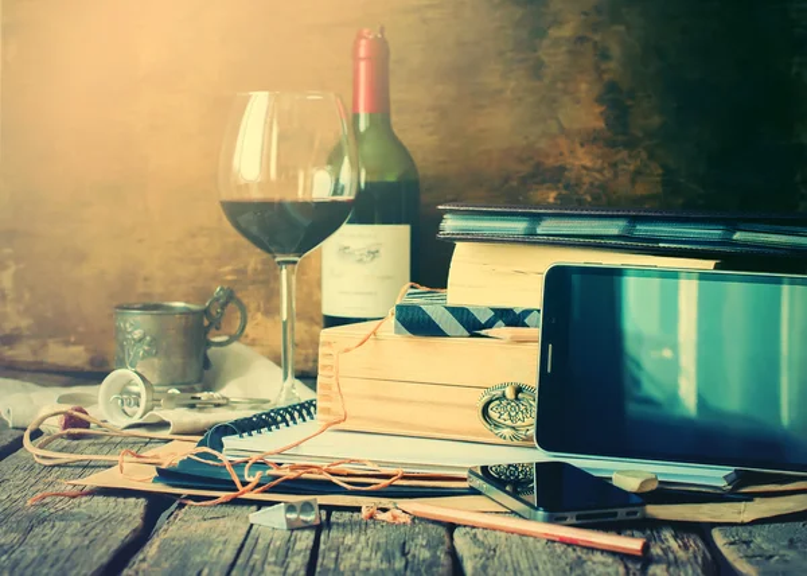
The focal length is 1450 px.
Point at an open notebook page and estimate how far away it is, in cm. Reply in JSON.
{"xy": [441, 454], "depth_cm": 83.7}
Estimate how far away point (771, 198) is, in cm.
112.9
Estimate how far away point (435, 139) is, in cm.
116.0
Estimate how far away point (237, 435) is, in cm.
85.2
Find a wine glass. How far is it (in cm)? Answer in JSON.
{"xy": [287, 186], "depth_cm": 99.5}
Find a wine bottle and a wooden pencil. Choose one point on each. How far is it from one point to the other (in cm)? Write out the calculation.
Wine bottle: pixel (375, 203), depth ~ 110.8 cm
Wooden pencil: pixel (530, 528), depth ~ 73.7 cm
Difference in the image plane ~ 20.4 cm
Depth difference = 110.8 - 73.7 = 37.1 cm
Straight-line distance = sqrt(difference in the image plane**2 + depth difference**2) = sqrt(20.4**2 + 37.1**2) = 42.3 cm
